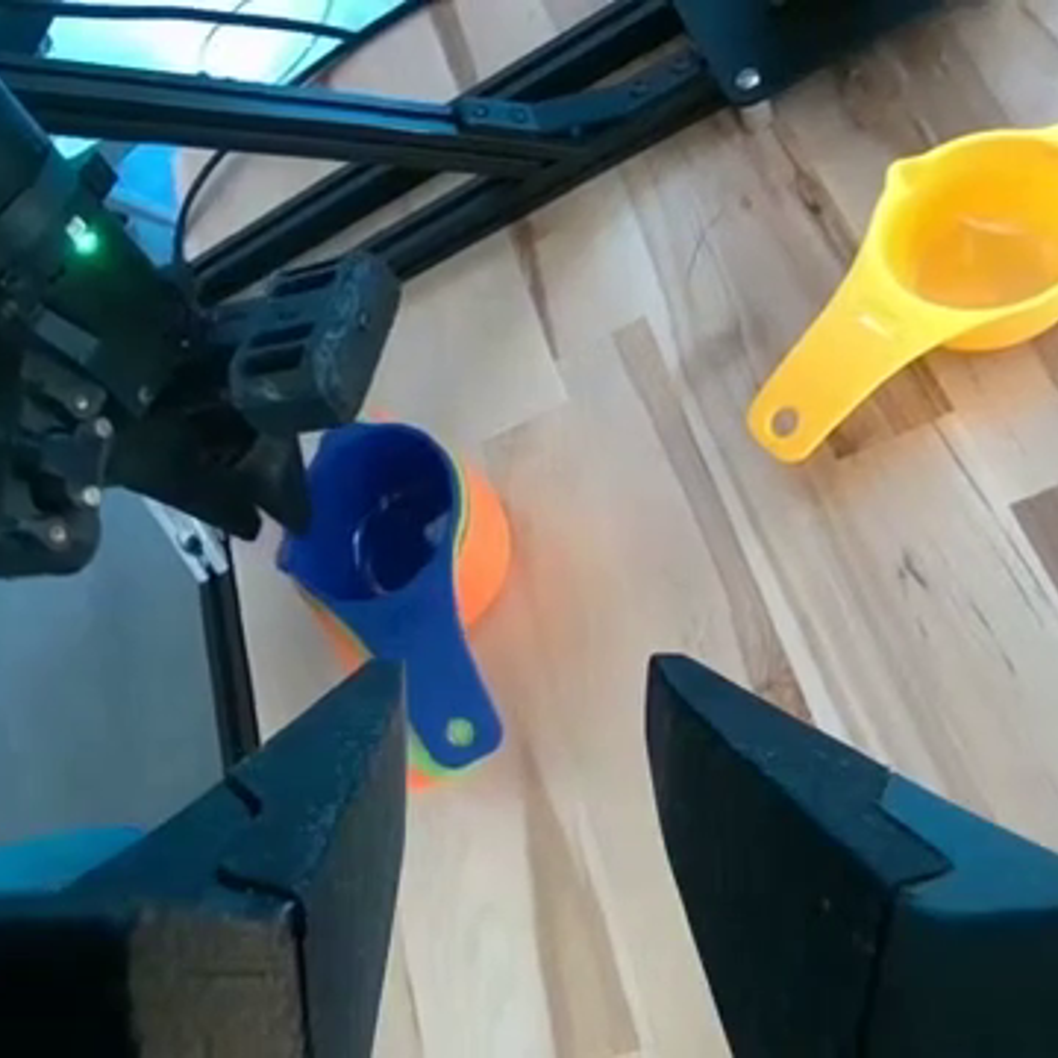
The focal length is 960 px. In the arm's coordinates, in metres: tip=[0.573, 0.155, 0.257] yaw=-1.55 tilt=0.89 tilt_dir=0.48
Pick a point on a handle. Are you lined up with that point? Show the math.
Handle: pixel (877, 327)
Spot straight below the gripper: (850, 861)
Error right in the image: about 0.041 m
Error up in the image: about 0.166 m
Image right, in the arm's axes = (cos(yaw), sin(yaw)) = (cos(-1.55), sin(-1.55)) = (0.021, -1.000)
Image up, in the arm's axes = (-sin(yaw), cos(yaw)) = (1.000, 0.021)
Move = error right * image right + error up * image up = 0.041 * (0.021, -1.000) + 0.166 * (1.000, 0.021) = (0.167, -0.038) m
Goal = tip + move = (0.573, 0.155) + (0.167, -0.038) = (0.740, 0.117) m
Length of the move = sqrt(0.167^2 + (-0.038)^2) = 0.171 m
Lined up (within 0.02 m)? 0.171 >= 0.02, so no
